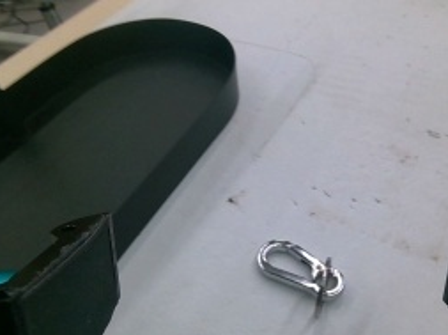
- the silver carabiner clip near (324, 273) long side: 4.7 cm.
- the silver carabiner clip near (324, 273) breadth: 2.0 cm.
